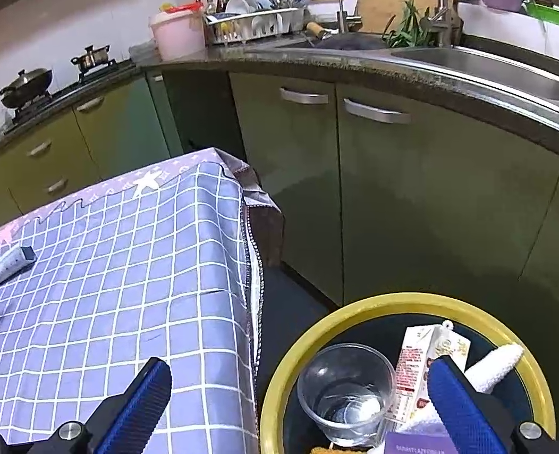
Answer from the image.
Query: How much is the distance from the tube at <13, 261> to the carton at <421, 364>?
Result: 467 millimeters
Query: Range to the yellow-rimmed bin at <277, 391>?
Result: 221 millimeters
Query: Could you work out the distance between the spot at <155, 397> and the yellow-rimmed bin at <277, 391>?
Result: 149 millimeters
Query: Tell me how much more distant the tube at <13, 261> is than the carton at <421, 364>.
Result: 88 millimeters
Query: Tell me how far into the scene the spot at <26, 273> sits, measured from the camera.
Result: 319 millimeters
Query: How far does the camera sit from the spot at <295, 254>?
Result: 1063 millimeters
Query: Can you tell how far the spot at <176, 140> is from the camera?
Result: 1535 millimeters
